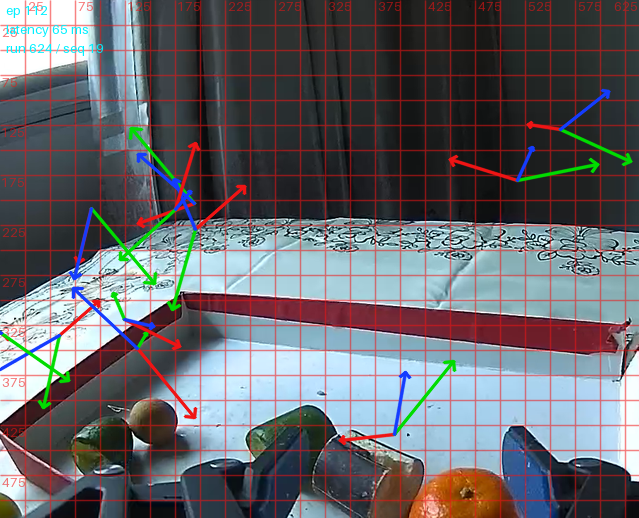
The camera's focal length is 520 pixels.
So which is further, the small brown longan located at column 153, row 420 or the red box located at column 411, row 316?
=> red box
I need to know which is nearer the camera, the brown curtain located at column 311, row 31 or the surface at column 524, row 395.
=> surface at column 524, row 395
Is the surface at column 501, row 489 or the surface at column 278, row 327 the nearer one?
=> surface at column 501, row 489
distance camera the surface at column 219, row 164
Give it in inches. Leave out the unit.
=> 31.2
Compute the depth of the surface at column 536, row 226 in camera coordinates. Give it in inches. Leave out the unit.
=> 20.4
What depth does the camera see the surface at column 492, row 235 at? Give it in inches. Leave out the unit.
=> 20.3
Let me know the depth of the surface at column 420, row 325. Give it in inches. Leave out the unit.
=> 11.9
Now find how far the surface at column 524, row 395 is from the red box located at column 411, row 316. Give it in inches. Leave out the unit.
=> 3.2
